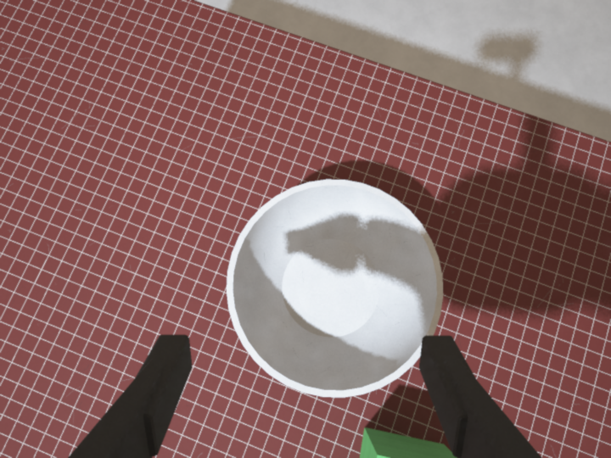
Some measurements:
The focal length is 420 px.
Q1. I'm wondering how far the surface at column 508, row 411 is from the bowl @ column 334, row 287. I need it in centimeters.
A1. 11.6 cm

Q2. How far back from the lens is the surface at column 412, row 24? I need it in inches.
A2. 40.5 in

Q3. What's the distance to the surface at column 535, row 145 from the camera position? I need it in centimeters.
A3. 25.6 cm

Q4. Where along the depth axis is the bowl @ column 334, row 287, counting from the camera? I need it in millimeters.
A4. 237 mm

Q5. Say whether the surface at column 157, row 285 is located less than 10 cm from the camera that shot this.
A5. No

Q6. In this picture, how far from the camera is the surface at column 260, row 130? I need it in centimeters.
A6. 26.0 cm

